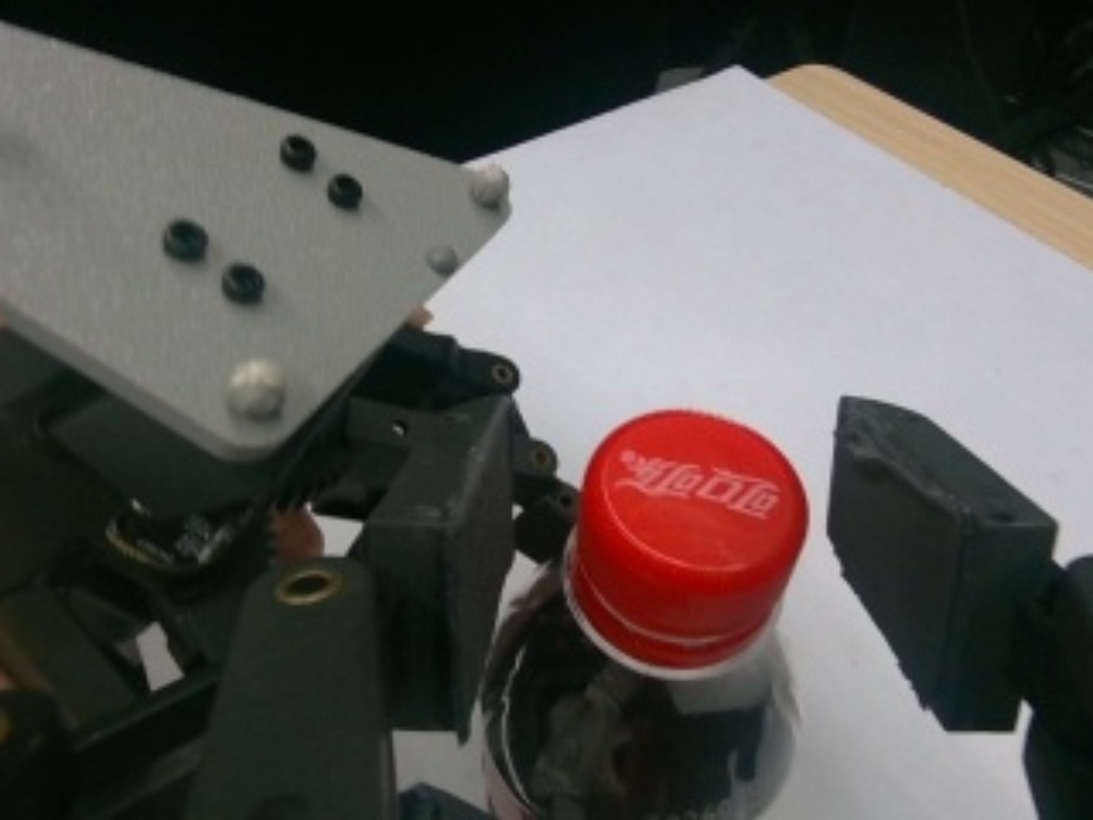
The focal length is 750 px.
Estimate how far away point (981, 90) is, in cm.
146.4
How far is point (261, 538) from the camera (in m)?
0.108
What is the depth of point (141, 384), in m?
0.062
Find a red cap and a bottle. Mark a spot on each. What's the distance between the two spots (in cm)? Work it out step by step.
Red cap: at (695, 507), depth ≈ 10.5 cm
Bottle: at (640, 715), depth ≈ 11.9 cm
Gap across the image ≈ 3.6 cm
Depth gap = 11.9 - 10.5 = 1.4 cm
Total distance = √(gap across the image² + depth gap²) = √(3.6² + 1.4²) = 3.9 cm
